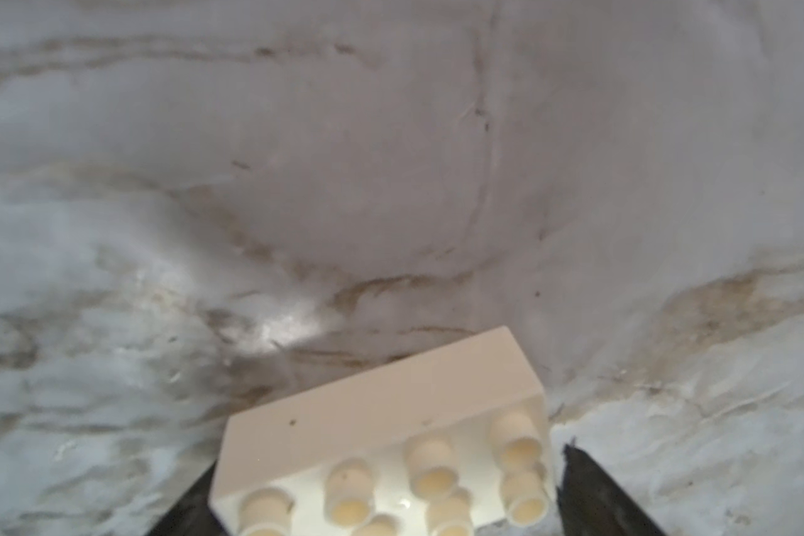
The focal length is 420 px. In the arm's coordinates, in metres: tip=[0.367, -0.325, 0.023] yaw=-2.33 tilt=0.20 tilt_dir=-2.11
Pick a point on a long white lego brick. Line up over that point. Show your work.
Long white lego brick: at (381, 448)
Spot straight below the gripper: (396, 436)
Offset right in the picture ≈ -0.007 m
Offset up in the picture ≈ 0.024 m (as if seen from straight overhead; perspective puts the point's pixel below the landing spot)
Picture right, in the arm's axes = (cos(yaw), sin(yaw)) = (cos(-2.33), sin(-2.33)) = (-0.688, -0.725)
Picture up, in the arm's axes = (-sin(yaw), cos(yaw)) = (0.725, -0.688)
Move = offset right × picture right + offset up × picture up = -0.007 × (-0.688, -0.725) + 0.024 × (0.725, -0.688) = (0.022, -0.011) m
Target = tip + move = (0.367, -0.325) + (0.022, -0.011) = (0.389, -0.336) m
Distance to move = √(0.022² + (-0.011)²) = 0.025 m
Lined up already (within 0.02 m)? 0.025 ≥ 0.02, so no
